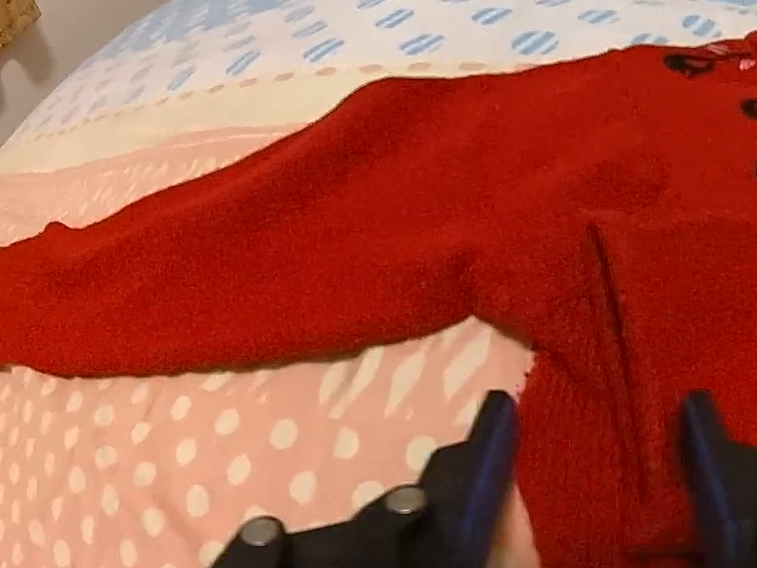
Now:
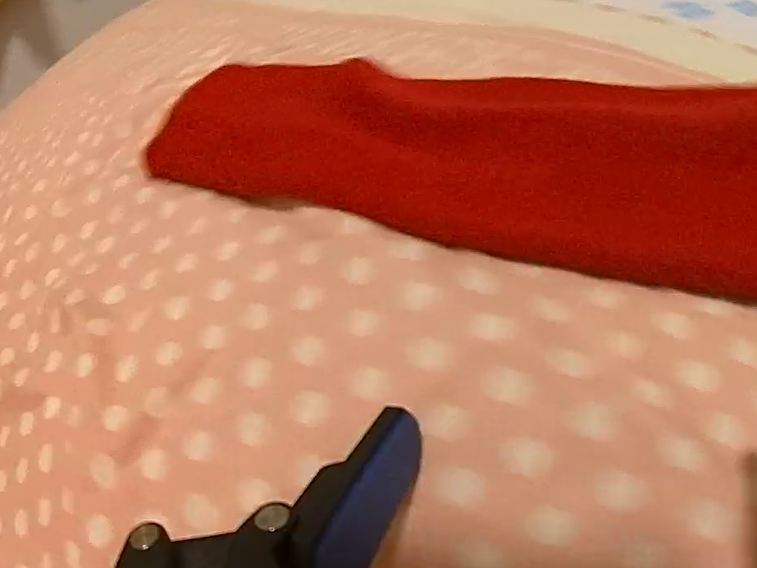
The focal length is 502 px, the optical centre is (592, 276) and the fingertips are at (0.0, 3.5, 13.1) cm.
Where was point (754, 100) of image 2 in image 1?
[308, 137]
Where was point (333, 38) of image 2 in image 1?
[57, 199]
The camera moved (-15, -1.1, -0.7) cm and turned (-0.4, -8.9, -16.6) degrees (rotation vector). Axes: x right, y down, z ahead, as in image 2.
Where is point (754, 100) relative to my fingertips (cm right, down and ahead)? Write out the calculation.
Match in image 1: (308, 137)
Lens distortion: too large to triangulate
Depth by eye ≈ 21.5 cm
Right of the camera ≈ 7.6 cm
Down from the camera ≈ -8.2 cm
Offset = (right, down, depth) - fingertips = (7.6, -8.2, 21.5) - (0.0, 3.5, 13.1) = (7.6, -11.7, 8.4) cm
Is that point where the fingertips would close? no
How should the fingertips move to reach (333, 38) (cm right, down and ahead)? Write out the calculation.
Match in image 1: (57, 199)
Lens distortion: too large to triangulate
Depth by eye ≈ 24.3 cm
Right of the camera ≈ -15.3 cm
Down from the camera ≈ -14.0 cm
Offset = (right, down, depth) - fingertips = (-15.3, -14.0, 24.3) - (0.0, 3.5, 13.1) = (-15.3, -17.5, 11.2) cm
Is that point where the fingertips would close? no
